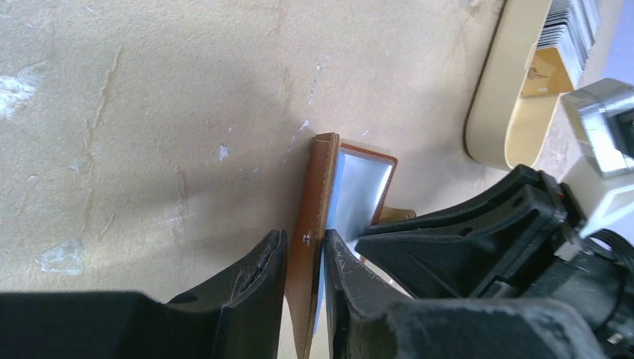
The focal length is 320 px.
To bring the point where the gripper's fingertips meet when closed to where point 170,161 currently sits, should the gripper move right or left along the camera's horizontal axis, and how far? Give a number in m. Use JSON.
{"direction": "left", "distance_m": 0.067}

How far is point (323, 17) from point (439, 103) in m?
0.141

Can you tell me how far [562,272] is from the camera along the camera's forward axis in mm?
157

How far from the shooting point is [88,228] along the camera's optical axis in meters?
0.143

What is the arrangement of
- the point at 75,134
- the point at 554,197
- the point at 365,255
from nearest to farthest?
the point at 75,134 → the point at 554,197 → the point at 365,255

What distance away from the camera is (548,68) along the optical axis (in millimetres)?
299

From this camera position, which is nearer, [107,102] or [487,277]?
[107,102]

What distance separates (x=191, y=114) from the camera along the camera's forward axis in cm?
15.8

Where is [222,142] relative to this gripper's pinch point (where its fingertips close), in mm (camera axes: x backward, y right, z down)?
(-23, -45, -46)

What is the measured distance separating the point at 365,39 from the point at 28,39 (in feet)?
0.568

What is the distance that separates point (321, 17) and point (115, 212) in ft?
0.502

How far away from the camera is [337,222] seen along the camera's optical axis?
0.223 m

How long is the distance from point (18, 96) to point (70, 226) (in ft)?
0.180

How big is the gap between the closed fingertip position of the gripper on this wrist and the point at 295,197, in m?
0.065

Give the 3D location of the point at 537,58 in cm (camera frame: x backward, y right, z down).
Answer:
(-29.0, 19.8, -11.3)

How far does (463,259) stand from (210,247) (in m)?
0.150

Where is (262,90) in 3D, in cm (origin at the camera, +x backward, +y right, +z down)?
(-17.8, -3.3, -5.1)

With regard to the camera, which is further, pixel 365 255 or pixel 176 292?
pixel 365 255

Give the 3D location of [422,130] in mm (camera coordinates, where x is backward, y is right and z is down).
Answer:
(-278, 88, -45)

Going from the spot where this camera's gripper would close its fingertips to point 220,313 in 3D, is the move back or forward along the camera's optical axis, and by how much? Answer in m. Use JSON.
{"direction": "back", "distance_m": 0.096}

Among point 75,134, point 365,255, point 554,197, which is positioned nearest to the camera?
point 75,134

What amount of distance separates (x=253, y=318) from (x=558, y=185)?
0.199 m

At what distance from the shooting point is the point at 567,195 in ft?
0.587

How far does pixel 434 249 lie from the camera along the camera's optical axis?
203 millimetres

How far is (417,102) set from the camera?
10.39 inches

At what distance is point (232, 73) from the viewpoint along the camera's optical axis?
0.543 ft
